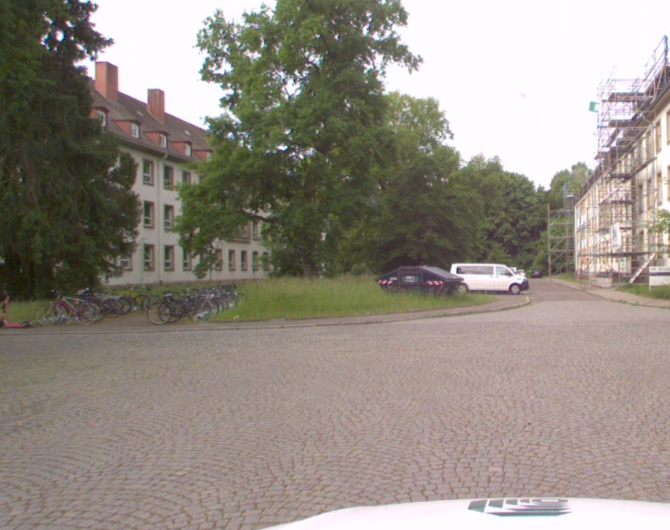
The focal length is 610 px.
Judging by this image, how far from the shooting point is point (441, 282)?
2549 centimetres

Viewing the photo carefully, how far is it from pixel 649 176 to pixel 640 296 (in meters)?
16.0

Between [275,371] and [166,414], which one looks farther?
[275,371]

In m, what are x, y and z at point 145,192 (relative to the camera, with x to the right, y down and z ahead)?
(-14.35, -5.88, 56.54)

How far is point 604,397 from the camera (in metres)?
6.52

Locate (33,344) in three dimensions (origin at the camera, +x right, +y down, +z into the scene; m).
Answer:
(-6.72, 1.85, 17.15)

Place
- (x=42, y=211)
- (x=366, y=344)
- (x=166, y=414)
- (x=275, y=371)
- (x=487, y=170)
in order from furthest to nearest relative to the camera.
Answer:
(x=487, y=170) > (x=42, y=211) > (x=366, y=344) > (x=275, y=371) > (x=166, y=414)

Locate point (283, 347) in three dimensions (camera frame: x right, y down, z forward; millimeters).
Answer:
(-878, 1670, 13304)

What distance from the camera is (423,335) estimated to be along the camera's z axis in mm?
14242

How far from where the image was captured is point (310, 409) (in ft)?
23.8

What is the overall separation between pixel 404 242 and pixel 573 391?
5234cm

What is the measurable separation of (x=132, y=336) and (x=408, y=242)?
4810 cm

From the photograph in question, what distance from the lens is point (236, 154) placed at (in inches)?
1799

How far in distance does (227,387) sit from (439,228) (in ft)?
171

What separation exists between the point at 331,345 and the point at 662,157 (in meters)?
32.0

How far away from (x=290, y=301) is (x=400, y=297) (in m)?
4.22

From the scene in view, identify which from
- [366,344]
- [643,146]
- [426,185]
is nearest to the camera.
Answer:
[366,344]

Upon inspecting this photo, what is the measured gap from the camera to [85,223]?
30.7 meters

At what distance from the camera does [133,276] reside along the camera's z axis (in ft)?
180

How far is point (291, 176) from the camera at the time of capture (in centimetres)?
4811

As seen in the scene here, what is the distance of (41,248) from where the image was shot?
27.9m

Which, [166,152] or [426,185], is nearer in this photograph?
[426,185]
